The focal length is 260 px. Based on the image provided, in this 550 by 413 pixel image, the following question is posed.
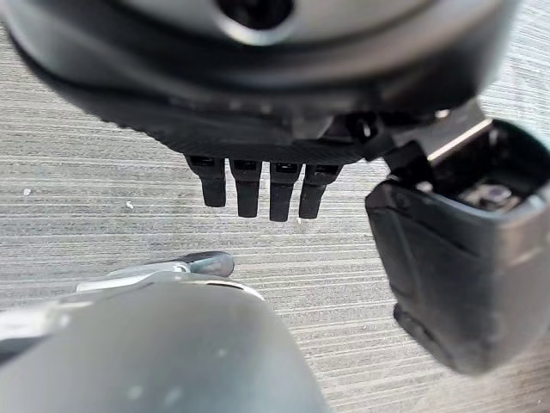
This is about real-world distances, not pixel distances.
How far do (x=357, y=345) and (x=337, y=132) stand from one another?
0.773 meters

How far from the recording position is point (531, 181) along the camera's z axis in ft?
0.257

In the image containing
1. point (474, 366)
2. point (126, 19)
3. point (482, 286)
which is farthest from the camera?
point (474, 366)

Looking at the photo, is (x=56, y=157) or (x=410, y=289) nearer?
(x=410, y=289)

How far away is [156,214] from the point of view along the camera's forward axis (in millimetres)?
606

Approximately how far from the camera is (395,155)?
0.268ft

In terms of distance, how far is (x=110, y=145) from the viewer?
0.595m

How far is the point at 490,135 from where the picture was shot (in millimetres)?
79

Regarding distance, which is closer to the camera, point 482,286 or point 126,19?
point 126,19

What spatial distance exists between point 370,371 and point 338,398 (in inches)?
4.49

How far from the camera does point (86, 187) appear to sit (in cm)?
57.6

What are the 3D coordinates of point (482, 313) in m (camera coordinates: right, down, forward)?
(0.067, 0.033, 0.089)

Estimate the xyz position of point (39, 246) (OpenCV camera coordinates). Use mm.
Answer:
(-517, 63, 547)

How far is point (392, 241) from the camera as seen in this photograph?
0.102 metres

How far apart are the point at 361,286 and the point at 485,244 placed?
0.697m

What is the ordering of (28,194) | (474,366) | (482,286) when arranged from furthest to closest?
1. (28,194)
2. (474,366)
3. (482,286)

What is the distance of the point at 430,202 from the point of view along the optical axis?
8.1cm

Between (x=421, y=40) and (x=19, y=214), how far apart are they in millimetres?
765

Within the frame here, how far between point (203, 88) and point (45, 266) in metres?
0.712

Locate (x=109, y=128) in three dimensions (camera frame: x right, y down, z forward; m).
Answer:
(-0.402, -0.199, 0.596)

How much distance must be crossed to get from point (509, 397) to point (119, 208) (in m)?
1.278

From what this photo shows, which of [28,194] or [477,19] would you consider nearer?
[477,19]

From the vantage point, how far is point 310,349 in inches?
26.72
